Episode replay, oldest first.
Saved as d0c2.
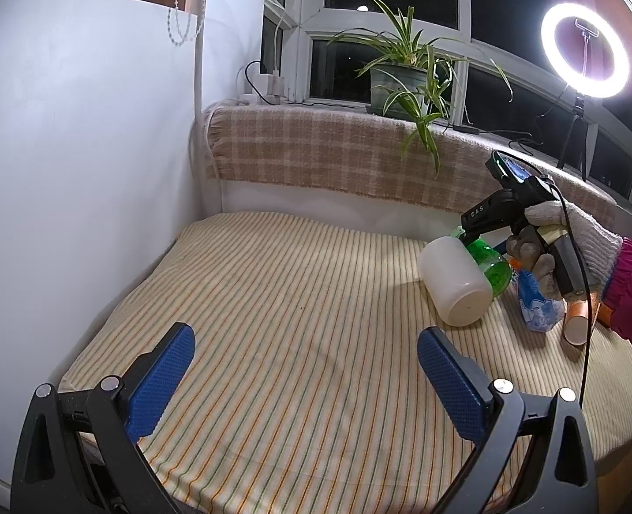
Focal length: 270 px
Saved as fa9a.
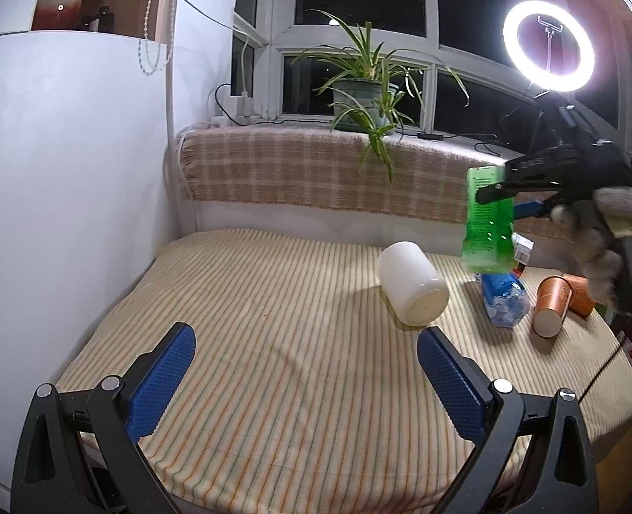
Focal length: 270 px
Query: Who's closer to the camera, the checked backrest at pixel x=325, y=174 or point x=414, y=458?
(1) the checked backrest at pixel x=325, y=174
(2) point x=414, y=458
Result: 2
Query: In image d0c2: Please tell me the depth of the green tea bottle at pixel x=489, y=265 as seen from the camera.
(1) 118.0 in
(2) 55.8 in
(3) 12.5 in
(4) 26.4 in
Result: 3
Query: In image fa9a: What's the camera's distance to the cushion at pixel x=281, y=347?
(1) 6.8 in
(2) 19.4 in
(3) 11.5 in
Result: 3
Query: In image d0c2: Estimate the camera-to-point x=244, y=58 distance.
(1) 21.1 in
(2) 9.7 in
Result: 1
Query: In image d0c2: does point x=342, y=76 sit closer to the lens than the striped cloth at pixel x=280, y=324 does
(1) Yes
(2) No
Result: 2
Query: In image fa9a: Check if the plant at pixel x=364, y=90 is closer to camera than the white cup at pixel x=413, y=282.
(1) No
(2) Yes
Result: 1
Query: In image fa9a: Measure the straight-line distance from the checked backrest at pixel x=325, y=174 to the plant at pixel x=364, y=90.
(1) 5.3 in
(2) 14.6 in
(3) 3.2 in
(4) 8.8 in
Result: 4
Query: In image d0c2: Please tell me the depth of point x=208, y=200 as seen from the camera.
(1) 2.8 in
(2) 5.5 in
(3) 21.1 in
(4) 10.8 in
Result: 3
